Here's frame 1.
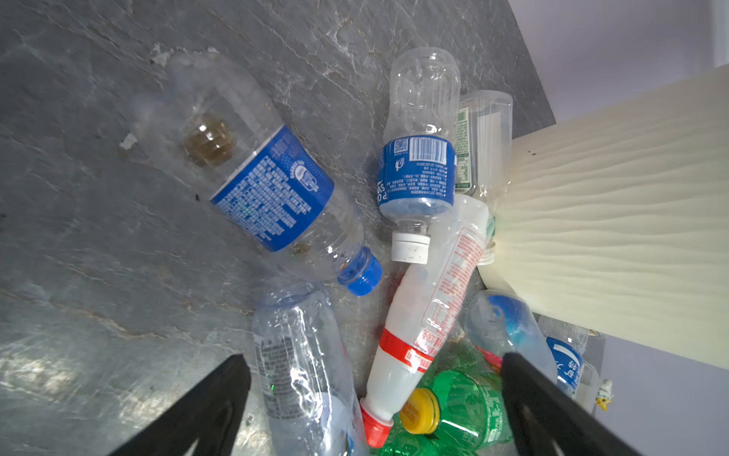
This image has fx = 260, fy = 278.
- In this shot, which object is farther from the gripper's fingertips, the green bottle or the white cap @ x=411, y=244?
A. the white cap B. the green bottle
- B.
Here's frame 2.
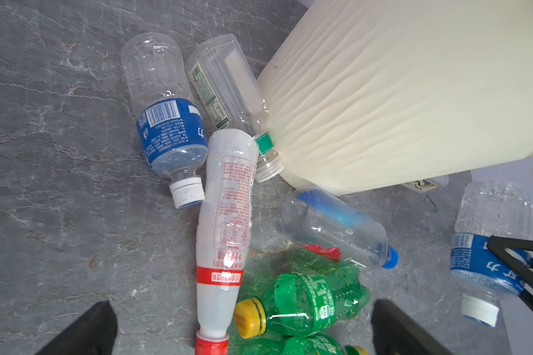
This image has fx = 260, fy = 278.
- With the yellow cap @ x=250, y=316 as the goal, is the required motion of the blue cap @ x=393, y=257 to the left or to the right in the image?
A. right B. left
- B.
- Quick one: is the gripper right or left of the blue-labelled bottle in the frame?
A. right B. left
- A.
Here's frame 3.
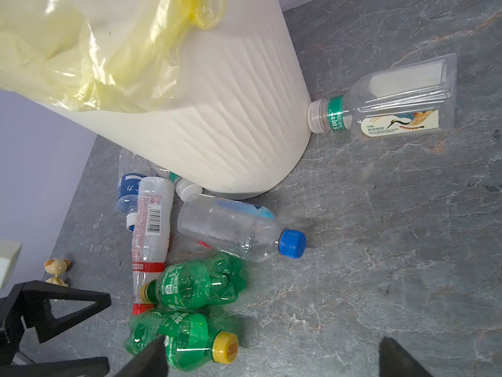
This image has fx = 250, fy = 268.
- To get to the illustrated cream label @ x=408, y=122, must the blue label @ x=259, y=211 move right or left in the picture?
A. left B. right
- B.
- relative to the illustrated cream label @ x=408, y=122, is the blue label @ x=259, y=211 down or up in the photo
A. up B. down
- B.
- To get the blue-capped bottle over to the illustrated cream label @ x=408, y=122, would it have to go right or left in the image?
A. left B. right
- B.
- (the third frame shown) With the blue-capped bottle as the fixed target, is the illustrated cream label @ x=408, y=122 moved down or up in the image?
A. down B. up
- A.
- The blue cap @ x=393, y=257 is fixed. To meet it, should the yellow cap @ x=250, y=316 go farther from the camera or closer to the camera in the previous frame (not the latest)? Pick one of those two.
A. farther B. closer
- A.
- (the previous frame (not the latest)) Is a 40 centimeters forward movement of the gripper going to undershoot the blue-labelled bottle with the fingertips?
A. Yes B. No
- B.
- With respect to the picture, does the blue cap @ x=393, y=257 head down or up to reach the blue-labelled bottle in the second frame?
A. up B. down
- A.
